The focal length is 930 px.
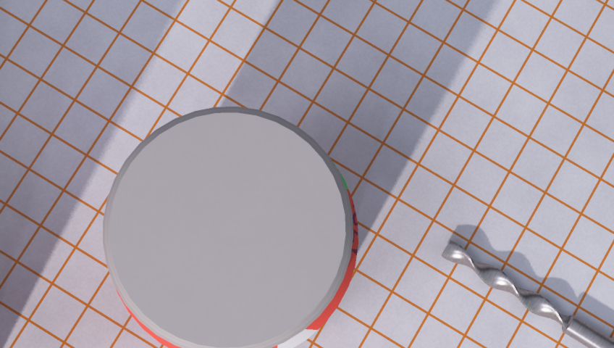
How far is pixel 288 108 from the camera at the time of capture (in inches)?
13.06

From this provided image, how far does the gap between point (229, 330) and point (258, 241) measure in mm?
22

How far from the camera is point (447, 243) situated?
0.325 metres

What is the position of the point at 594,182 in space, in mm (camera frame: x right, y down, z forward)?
(102, 3, 330)

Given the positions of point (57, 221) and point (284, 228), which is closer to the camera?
point (284, 228)

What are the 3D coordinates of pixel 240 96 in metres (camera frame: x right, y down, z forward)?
(-0.024, -0.028, 0.332)

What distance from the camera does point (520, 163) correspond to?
1.084 feet

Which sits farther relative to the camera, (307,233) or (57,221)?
(57,221)

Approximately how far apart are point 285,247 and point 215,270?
18 millimetres

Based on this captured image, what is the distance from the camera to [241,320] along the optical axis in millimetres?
219

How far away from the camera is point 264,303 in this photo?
21.9 cm

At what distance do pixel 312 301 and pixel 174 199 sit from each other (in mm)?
41

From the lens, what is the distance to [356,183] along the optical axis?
0.328 m

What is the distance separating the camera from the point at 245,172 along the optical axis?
22.4 centimetres

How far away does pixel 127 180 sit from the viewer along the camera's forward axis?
0.733ft

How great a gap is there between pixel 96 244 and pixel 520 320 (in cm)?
15.0

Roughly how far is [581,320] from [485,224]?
0.046 metres

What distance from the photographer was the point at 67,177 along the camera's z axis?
32.6 cm

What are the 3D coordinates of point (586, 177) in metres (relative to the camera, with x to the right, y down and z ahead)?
(0.100, 0.001, 0.330)

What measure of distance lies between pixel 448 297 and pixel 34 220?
0.481ft
